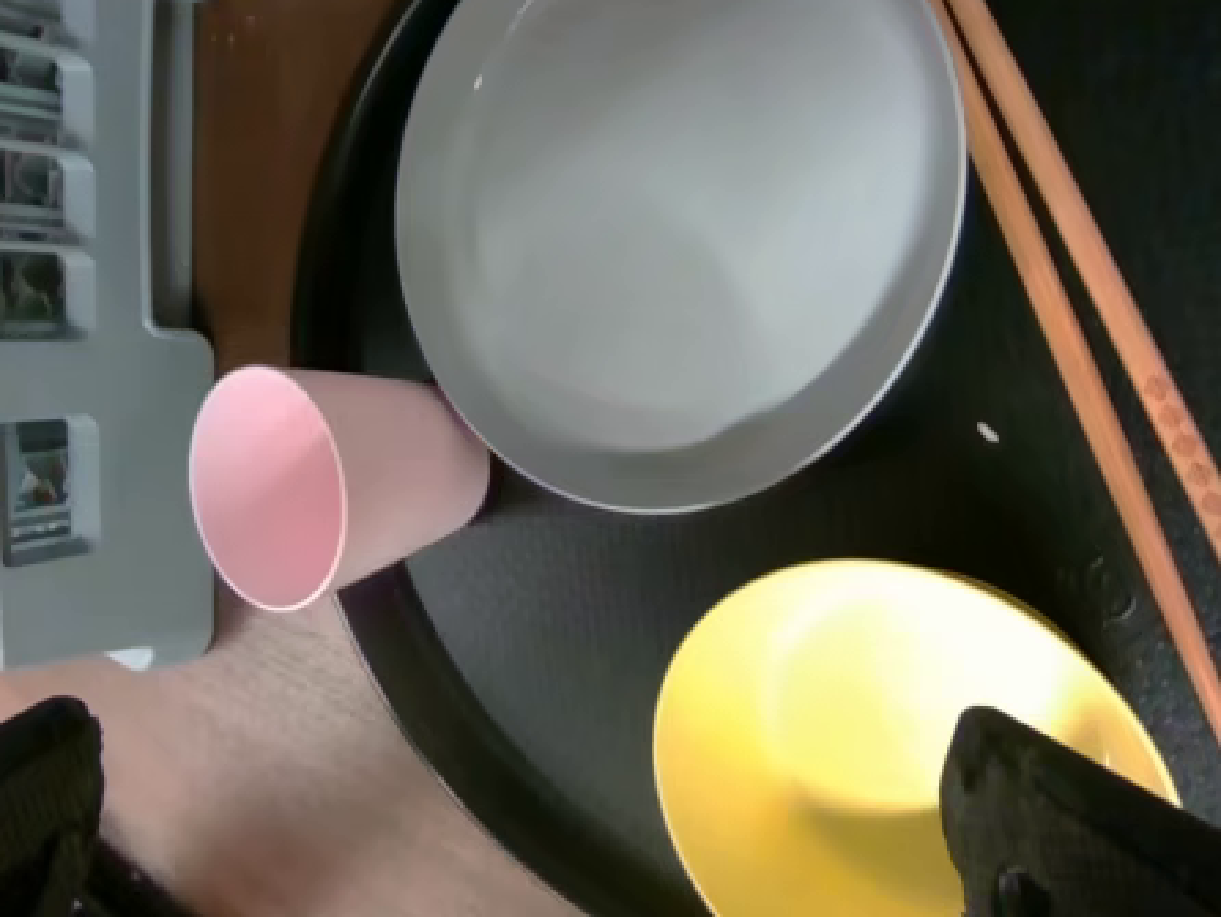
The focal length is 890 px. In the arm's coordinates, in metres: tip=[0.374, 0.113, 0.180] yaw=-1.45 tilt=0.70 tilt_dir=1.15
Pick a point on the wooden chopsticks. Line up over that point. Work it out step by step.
Wooden chopsticks: pixel (1126, 340)
Where the gripper would land: (910, 503)
Offset right in the picture ~ 0.048 m
Offset up in the picture ~ 0.045 m
Picture right, in the arm's axes = (cos(yaw), sin(yaw)) = (cos(-1.45), sin(-1.45)) = (0.121, -0.993)
Picture up, in the arm's axes = (-sin(yaw), cos(yaw)) = (0.993, 0.121)
Move = offset right * picture right + offset up * picture up = 0.048 * (0.121, -0.993) + 0.045 * (0.993, 0.121) = (0.050, -0.042) m
Goal = tip + move = (0.374, 0.113) + (0.050, -0.042) = (0.424, 0.071) m
Distance to move = sqrt(0.050**2 + (-0.042)**2) = 0.065 m
Already lined up (within 0.02 m)? 0.065 >= 0.02, so no
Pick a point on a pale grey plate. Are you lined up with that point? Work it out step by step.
Pale grey plate: pixel (677, 192)
Where the gripper would land: (910, 503)
Offset right in the picture ~ -0.071 m
Offset up in the picture ~ 0.090 m
Picture right, in the arm's axes = (cos(yaw), sin(yaw)) = (cos(-1.45), sin(-1.45)) = (0.121, -0.993)
Picture up, in the arm's axes = (-sin(yaw), cos(yaw)) = (0.993, 0.121)
Move = offset right * picture right + offset up * picture up = -0.071 * (0.121, -0.993) + 0.090 * (0.993, 0.121) = (0.081, 0.081) m
Goal = tip + move = (0.374, 0.113) + (0.081, 0.081) = (0.455, 0.194) m
Distance to move = sqrt(0.081**2 + 0.081**2) = 0.115 m
Lined up (within 0.02 m)? 0.115 >= 0.02, so no
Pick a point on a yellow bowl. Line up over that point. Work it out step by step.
Yellow bowl: pixel (910, 726)
Where the gripper would land: (910, 503)
Offset right in the picture ~ 0.004 m
Offset up in the picture ~ -0.062 m
Picture right, in the arm's axes = (cos(yaw), sin(yaw)) = (cos(-1.45), sin(-1.45)) = (0.121, -0.993)
Picture up, in the arm's axes = (-sin(yaw), cos(yaw)) = (0.993, 0.121)
Move = offset right * picture right + offset up * picture up = 0.004 * (0.121, -0.993) + (-0.062) * (0.993, 0.121) = (-0.061, -0.011) m
Goal = tip + move = (0.374, 0.113) + (-0.061, -0.011) = (0.313, 0.102) m
Distance to move = sqrt((-0.061)**2 + (-0.011)**2) = 0.062 m
Already lined up (within 0.02 m)? 0.062 >= 0.02, so no
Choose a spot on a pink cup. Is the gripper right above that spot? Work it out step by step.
Pink cup: pixel (307, 480)
Where the gripper would land: (910, 503)
Offset right in the picture ~ -0.194 m
Offset up in the picture ~ -0.008 m, ignoring height (the point only appears above the landing spot because of the viewpoint)
Picture right, in the arm's axes = (cos(yaw), sin(yaw)) = (cos(-1.45), sin(-1.45)) = (0.121, -0.993)
Picture up, in the arm's axes = (-sin(yaw), cos(yaw)) = (0.993, 0.121)
Move = offset right * picture right + offset up * picture up = -0.194 * (0.121, -0.993) + (-0.008) * (0.993, 0.121) = (-0.031, 0.192) m
Goal = tip + move = (0.374, 0.113) + (-0.031, 0.192) = (0.343, 0.305) m
Distance to move = sqrt((-0.031)**2 + 0.192**2) = 0.194 m
Lined up (within 0.02 m)? 0.194 >= 0.02, so no
